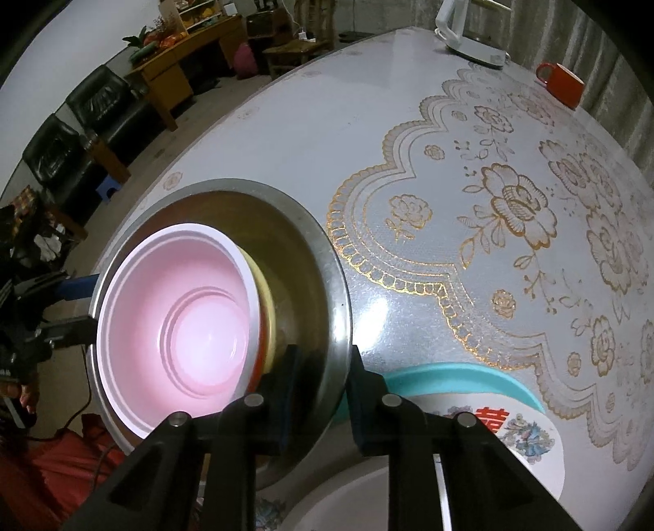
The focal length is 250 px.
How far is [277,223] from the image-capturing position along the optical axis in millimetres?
123

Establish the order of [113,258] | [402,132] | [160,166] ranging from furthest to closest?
1. [160,166]
2. [402,132]
3. [113,258]

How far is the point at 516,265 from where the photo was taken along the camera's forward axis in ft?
0.489

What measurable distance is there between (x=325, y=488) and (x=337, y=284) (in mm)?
98

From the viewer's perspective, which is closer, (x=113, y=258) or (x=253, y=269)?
(x=253, y=269)

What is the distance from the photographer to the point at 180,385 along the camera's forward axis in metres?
0.133

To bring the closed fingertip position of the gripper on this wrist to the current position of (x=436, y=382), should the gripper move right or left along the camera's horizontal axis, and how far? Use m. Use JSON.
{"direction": "right", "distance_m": 0.064}

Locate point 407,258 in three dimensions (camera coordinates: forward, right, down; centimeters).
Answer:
(16.2, 5.8, -1.8)

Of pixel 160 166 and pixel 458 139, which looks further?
pixel 160 166

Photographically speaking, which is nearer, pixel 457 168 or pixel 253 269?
pixel 253 269

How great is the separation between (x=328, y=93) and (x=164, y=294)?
0.923 ft

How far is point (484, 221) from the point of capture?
0.536ft

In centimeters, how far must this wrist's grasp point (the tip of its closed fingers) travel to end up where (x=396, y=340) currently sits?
4.7

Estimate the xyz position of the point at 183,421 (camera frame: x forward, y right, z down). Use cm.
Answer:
(6.3, -4.4, 4.3)

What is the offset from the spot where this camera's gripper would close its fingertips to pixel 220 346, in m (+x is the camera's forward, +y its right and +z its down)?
(0.015, -0.064, 0.001)

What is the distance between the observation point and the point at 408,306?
0.152 m

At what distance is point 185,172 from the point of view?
0.732 feet

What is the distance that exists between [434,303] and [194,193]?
0.548ft

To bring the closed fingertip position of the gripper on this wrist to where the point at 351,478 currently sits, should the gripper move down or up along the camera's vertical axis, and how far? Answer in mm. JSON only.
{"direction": "down", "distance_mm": 52}

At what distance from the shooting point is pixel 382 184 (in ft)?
0.602

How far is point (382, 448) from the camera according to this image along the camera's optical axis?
0.063 meters

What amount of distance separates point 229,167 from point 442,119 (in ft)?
0.761

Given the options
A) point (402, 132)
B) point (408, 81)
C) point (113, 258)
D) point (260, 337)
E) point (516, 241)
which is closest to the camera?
point (260, 337)

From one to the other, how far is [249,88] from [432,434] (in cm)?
260.1

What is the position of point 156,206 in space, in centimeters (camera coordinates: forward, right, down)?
(13.8, -11.2, -5.4)

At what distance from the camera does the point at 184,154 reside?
0.778ft

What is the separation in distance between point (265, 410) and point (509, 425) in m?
0.119
